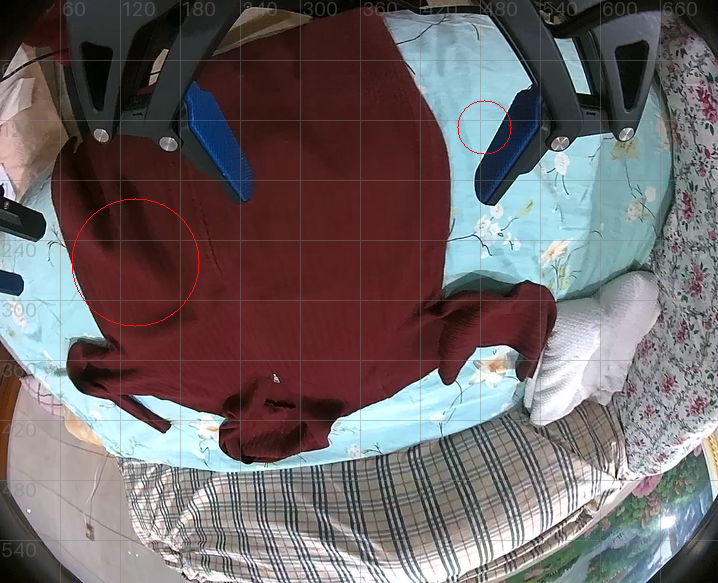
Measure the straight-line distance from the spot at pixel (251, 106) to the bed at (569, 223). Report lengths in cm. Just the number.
39.5
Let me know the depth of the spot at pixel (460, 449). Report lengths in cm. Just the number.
51.5
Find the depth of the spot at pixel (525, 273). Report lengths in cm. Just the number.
34.1
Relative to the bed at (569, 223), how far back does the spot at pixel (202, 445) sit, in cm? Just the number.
18.1
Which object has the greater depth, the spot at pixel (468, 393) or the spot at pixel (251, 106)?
spot at pixel (468, 393)
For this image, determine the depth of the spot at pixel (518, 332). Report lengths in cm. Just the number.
40.3
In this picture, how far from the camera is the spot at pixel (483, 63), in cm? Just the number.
17.5
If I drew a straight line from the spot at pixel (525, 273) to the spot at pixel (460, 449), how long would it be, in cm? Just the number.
42.8
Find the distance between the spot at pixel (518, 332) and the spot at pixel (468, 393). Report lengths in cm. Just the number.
17.3
